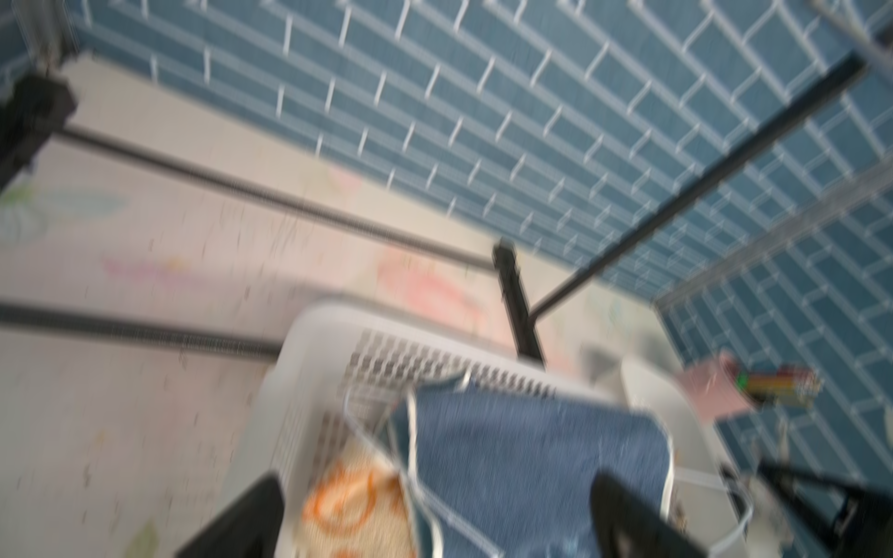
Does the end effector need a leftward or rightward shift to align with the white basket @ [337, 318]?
left
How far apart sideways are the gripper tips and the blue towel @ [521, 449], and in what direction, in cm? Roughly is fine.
7 to the right
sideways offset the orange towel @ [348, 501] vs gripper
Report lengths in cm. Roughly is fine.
6 to the left
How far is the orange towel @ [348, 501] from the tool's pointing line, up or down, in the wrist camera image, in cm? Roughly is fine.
12 down
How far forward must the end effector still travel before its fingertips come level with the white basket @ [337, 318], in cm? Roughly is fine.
13
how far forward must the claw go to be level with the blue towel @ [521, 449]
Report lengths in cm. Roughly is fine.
12
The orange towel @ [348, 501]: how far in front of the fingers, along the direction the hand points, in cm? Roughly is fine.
7
